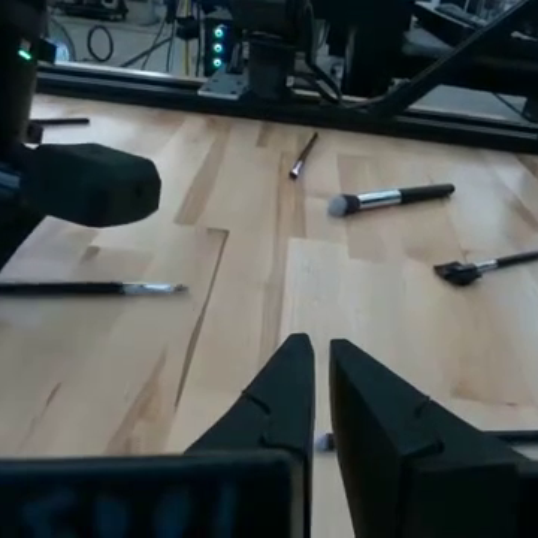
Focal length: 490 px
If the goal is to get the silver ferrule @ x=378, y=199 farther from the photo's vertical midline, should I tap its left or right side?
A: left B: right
A
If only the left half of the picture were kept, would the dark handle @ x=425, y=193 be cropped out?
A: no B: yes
B
